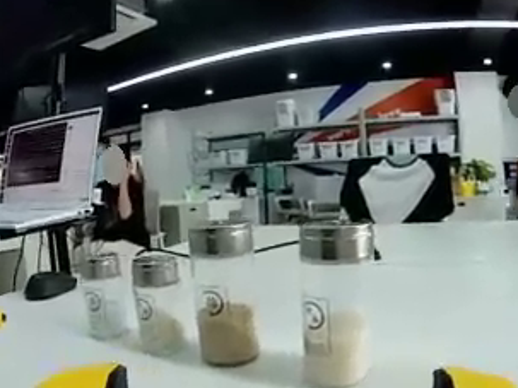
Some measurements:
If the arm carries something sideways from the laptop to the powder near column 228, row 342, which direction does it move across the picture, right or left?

Right.

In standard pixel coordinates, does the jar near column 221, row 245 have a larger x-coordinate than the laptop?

Yes.

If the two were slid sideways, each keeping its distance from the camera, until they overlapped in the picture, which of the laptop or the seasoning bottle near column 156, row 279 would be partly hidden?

The laptop.

